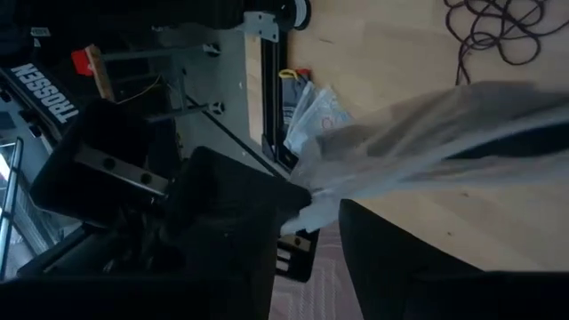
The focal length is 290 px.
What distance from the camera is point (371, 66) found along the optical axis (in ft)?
1.416

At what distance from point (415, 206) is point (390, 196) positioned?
0.046 m

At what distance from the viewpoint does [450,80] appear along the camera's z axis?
13.46 inches

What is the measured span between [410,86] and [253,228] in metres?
0.377

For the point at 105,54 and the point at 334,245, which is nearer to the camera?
the point at 334,245

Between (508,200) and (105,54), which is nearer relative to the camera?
(508,200)

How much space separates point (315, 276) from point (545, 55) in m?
1.053

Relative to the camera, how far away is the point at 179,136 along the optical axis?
5.126 metres

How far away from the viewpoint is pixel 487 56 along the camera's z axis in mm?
303

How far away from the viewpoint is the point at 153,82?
3.817 metres

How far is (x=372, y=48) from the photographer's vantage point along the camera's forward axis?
420 millimetres

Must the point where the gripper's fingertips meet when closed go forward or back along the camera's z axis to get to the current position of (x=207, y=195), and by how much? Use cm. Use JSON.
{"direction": "forward", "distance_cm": 5.0}

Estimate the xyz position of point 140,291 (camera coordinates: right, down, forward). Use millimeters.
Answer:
(-18, 16, 35)

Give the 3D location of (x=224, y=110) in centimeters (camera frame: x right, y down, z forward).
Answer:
(-64.3, -54.0, 299.3)

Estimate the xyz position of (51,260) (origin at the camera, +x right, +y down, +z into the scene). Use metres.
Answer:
(-0.170, 0.071, 0.206)

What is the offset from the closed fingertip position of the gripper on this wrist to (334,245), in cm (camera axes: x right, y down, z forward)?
(20.5, 35.1, 116.9)

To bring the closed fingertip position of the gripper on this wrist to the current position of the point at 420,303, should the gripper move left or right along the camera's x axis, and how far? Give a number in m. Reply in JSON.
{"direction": "right", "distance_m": 0.017}

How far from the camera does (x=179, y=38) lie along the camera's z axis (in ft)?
11.046

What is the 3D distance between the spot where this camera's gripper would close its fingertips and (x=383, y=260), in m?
0.040

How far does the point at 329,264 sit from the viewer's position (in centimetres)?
119.9

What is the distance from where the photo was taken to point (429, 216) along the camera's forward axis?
1.398ft

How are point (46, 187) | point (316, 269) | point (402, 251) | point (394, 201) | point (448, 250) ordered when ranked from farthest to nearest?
point (316, 269) > point (394, 201) > point (448, 250) > point (46, 187) > point (402, 251)

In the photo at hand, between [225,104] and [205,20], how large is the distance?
2528 mm

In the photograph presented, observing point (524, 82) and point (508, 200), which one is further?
point (508, 200)

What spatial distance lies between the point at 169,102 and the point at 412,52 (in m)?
4.252

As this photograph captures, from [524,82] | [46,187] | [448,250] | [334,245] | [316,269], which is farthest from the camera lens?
[334,245]

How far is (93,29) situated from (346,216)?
1.452 feet
